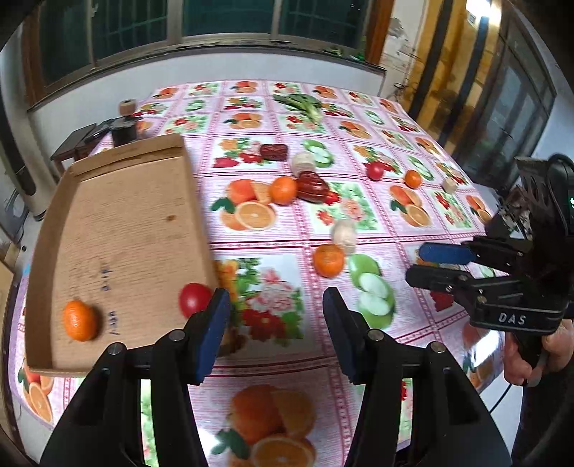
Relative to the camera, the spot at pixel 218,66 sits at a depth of 101.9 centimeters.
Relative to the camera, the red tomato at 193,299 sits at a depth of 15.4 centimeters.
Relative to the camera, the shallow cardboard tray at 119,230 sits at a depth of 20.9 centimeters.
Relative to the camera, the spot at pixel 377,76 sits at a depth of 113.3 centimeters.
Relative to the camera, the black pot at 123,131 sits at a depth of 28.5 centimeters.
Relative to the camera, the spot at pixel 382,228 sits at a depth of 26.4 centimeters.
